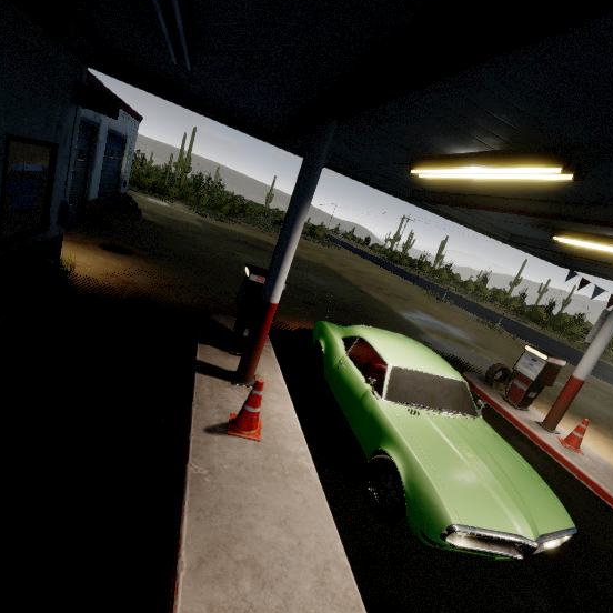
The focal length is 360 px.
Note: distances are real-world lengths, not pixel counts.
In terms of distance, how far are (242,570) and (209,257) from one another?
1312 cm

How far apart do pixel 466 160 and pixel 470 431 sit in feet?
11.8

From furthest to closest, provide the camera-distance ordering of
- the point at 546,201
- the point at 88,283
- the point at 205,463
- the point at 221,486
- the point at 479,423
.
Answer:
1. the point at 88,283
2. the point at 546,201
3. the point at 479,423
4. the point at 205,463
5. the point at 221,486

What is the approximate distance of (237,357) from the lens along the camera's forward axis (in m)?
6.28

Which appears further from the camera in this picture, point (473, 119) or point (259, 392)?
point (259, 392)

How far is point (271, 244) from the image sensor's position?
27.1 metres

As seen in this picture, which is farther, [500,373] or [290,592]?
[500,373]

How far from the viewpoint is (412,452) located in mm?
3774

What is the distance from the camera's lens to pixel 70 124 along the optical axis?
6873mm

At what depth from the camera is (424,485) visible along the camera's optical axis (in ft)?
11.4

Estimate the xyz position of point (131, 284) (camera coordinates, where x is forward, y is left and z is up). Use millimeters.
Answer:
(8454, 4079, 492)

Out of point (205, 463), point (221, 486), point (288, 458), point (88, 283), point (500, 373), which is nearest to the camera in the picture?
point (221, 486)

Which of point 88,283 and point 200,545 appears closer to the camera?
point 200,545

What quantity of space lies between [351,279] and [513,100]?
787 inches

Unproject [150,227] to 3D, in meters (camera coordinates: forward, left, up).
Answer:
(16.16, 6.92, 3.50)

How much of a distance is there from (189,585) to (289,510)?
115 cm

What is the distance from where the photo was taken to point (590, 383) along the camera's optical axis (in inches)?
588

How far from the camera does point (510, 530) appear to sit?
327cm

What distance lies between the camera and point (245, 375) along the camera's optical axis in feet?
17.7

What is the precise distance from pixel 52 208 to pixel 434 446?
7.76 metres

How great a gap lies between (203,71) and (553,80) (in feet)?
16.0

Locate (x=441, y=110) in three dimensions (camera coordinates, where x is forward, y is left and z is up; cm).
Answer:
(361, -136, 196)

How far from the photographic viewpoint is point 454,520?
3.17 meters
